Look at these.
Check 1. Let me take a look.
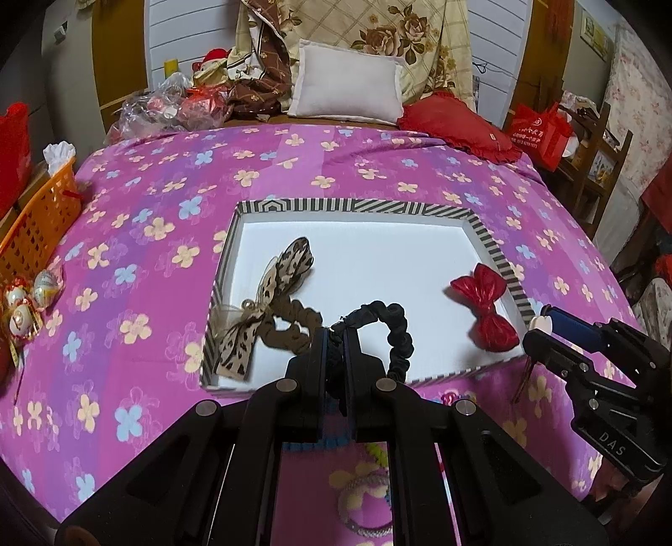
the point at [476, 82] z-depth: 33.5 inches
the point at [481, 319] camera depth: 9.7 inches
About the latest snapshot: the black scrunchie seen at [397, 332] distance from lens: 5.3 inches
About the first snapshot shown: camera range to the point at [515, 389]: 8.1 inches
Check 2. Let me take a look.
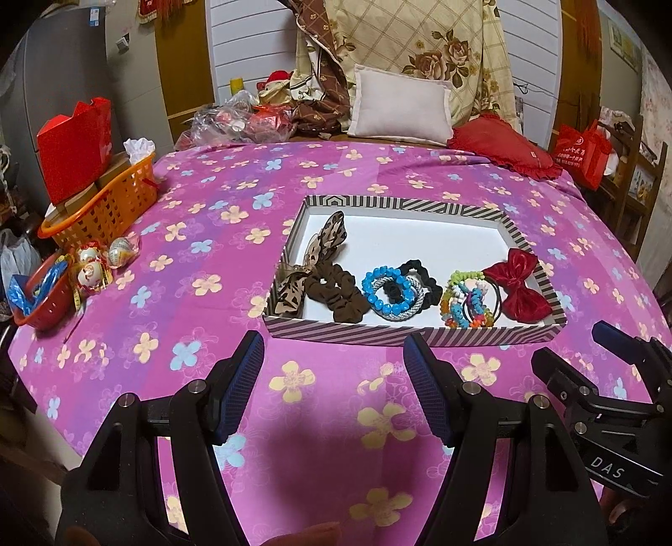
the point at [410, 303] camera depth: 10.1 inches
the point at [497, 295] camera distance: 10.9 inches
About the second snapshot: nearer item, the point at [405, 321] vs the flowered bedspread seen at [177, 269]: the point at [405, 321]
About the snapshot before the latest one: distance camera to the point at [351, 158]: 18.4 inches
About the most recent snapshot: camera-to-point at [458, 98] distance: 33.0 inches
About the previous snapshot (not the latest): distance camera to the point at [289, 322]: 9.3 inches
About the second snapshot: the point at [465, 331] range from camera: 8.3 inches
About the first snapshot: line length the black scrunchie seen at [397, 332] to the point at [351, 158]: 16.6 inches
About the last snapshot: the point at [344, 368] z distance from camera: 9.0 inches
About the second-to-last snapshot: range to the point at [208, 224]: 12.9 inches
